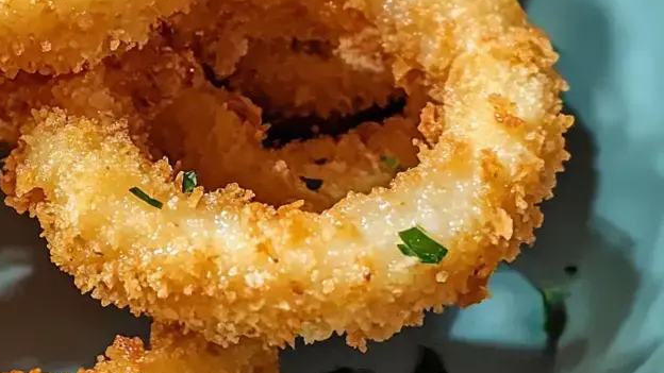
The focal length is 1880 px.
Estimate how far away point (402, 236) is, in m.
0.266
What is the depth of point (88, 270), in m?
0.272
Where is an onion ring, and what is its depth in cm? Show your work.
Position in the image: (354, 237)
Endpoints: (54, 258), (551, 71)
Span in pixels = √((551 - 54)² + (258 - 71)²) = 531 px
True span ≈ 7.7 cm
Distance from the camera = focal length × true span / span in pixels = 1880 × 7.7 / 531 = 27.3 cm
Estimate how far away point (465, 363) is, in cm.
29.4
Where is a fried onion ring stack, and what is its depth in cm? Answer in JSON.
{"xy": [123, 64], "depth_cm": 29.4}
